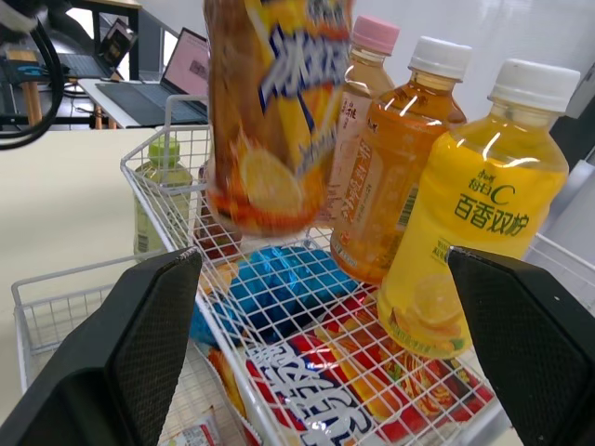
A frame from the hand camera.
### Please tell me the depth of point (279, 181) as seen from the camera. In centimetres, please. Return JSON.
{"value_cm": 16.0}

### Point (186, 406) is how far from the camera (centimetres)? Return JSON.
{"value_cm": 30.0}

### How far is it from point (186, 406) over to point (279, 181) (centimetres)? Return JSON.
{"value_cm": 23.6}

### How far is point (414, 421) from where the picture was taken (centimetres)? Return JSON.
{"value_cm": 25.0}

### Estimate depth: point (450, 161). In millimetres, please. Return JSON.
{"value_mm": 167}

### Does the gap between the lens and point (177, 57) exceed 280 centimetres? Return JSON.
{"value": false}

